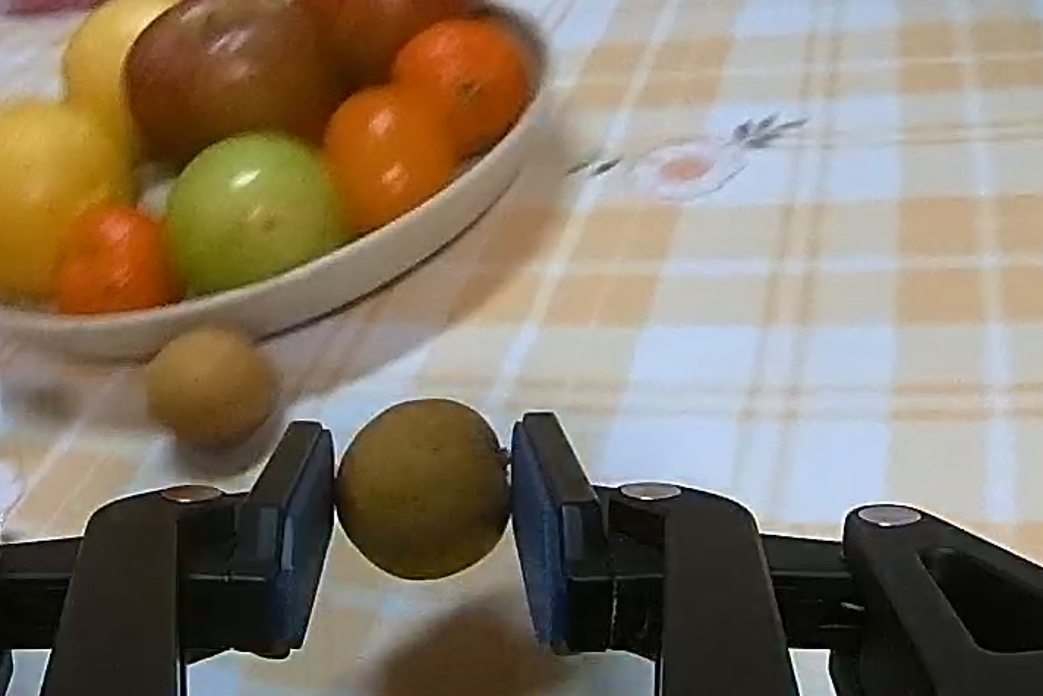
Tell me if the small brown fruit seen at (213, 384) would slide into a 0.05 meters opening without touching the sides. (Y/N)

Y

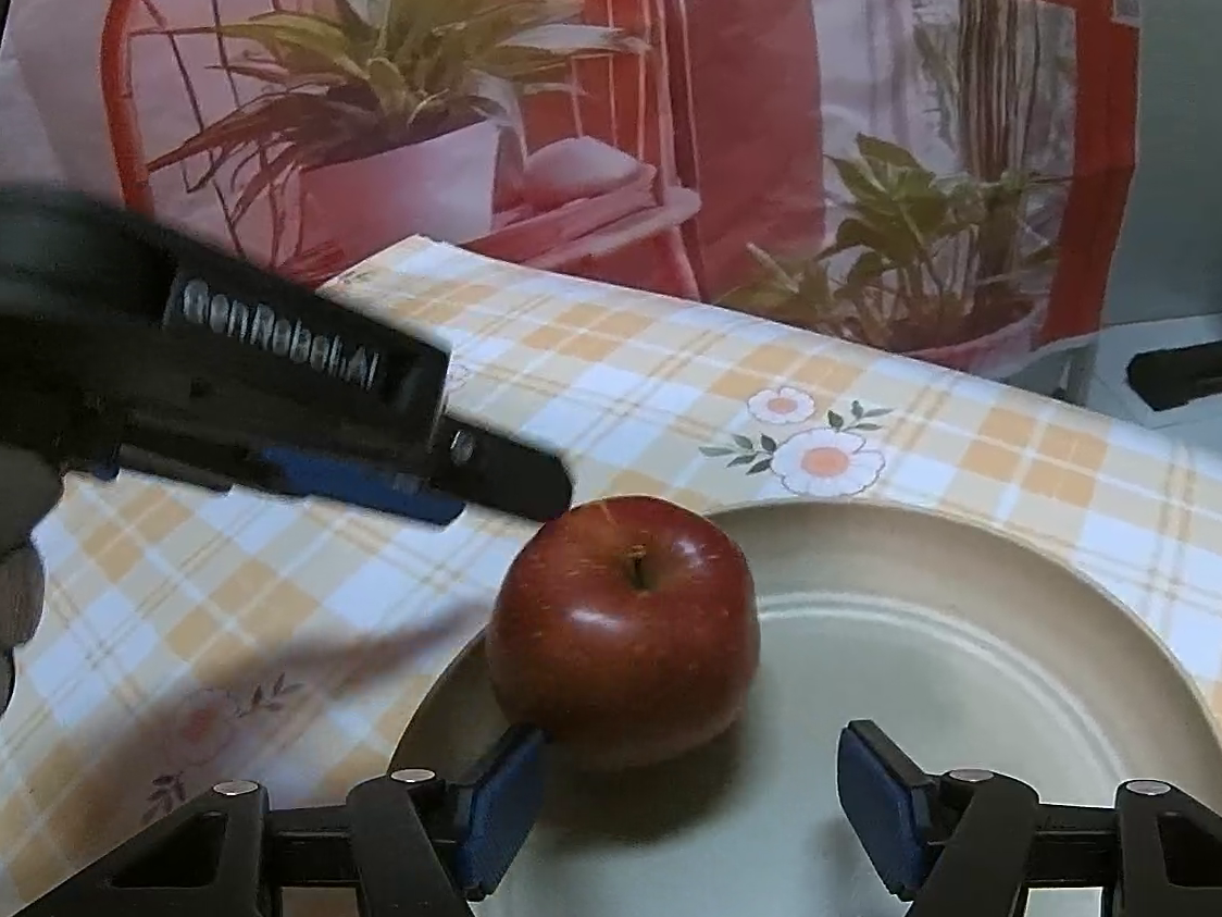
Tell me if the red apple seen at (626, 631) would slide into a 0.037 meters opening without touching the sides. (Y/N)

N

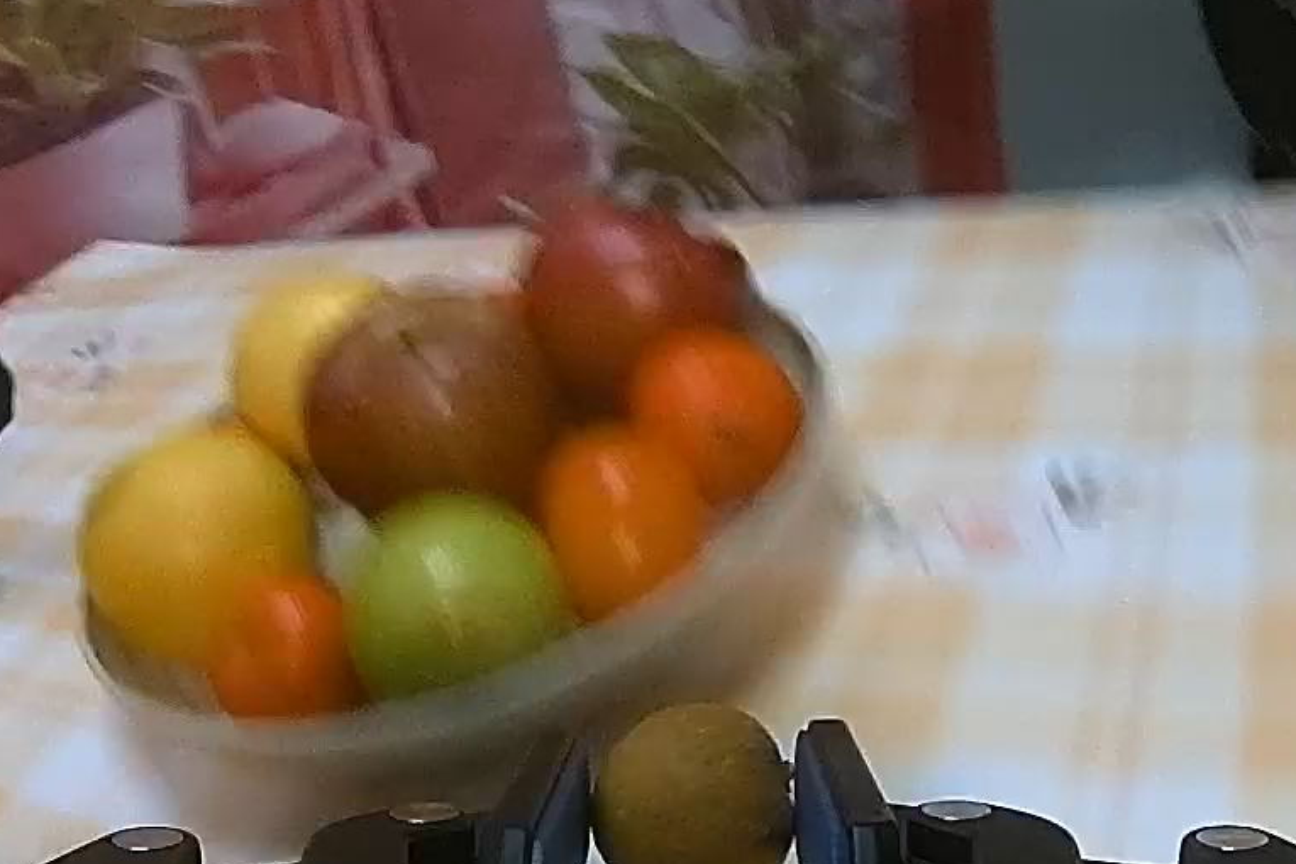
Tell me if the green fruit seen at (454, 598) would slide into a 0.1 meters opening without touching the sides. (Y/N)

Y

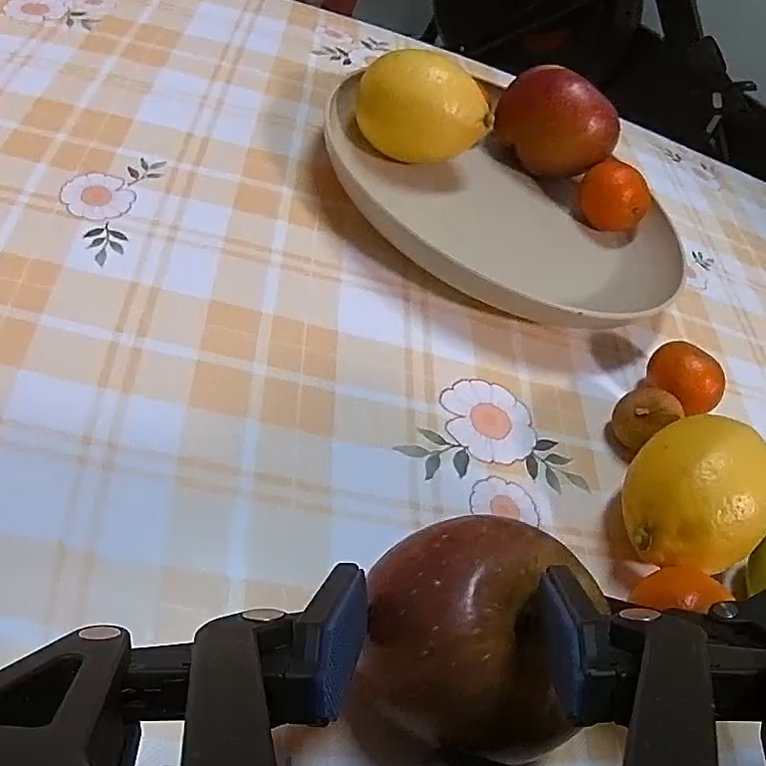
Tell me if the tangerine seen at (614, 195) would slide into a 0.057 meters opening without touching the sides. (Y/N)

Y

